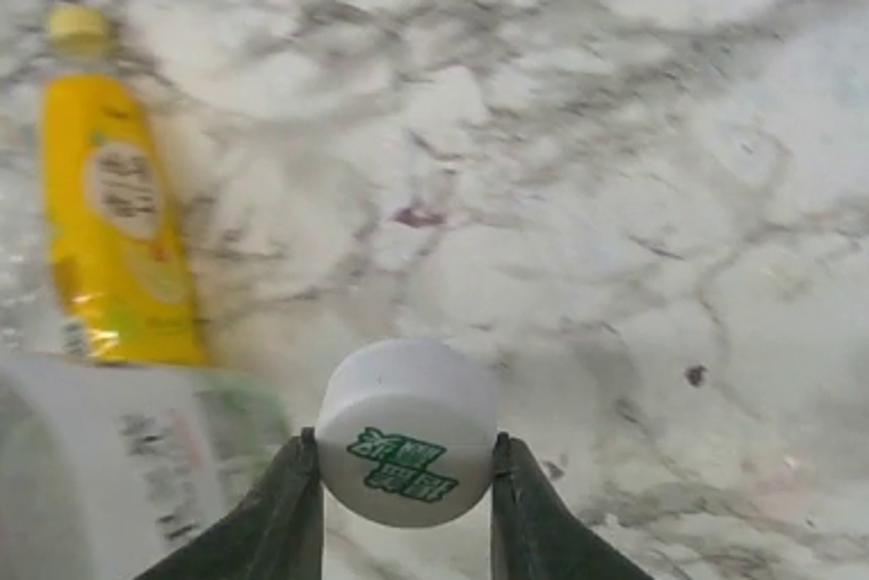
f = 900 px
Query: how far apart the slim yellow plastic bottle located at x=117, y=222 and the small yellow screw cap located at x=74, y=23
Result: 119 millimeters
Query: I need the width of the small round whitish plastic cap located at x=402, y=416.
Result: 28 millimeters
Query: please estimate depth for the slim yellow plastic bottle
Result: 445 millimeters
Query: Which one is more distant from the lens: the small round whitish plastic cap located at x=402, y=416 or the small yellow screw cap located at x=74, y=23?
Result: The small yellow screw cap
